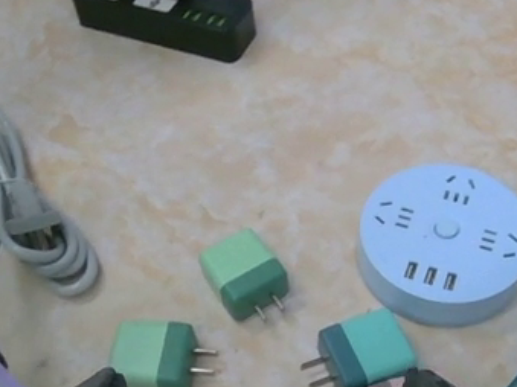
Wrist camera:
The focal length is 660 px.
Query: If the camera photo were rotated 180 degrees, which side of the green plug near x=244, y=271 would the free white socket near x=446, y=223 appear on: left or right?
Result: left
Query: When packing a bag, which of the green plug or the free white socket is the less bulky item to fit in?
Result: the green plug
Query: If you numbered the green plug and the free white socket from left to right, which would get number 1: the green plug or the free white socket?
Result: the green plug
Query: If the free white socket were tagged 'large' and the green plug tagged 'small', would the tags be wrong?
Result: no
